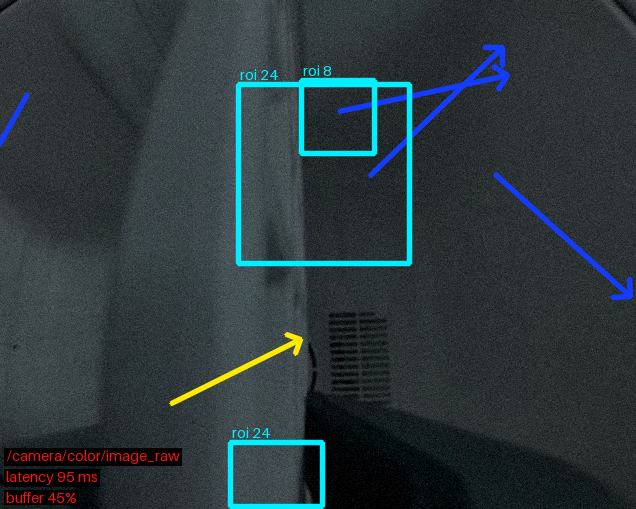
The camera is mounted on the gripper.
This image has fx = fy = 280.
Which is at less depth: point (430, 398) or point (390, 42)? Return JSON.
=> {"value": "point (390, 42)"}
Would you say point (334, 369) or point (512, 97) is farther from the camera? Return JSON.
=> {"value": "point (334, 369)"}
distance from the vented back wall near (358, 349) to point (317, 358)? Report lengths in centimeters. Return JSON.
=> {"value_cm": 3.3}
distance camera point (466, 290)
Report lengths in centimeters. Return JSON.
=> {"value_cm": 19.1}
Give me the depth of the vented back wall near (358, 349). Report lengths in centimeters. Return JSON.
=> {"value_cm": 21.4}
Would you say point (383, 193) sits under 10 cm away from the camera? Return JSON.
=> {"value": false}
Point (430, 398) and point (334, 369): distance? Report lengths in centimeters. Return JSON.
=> {"value_cm": 7.9}
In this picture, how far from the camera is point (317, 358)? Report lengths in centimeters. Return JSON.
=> {"value_cm": 21.0}
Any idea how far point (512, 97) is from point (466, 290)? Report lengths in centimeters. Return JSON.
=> {"value_cm": 12.3}
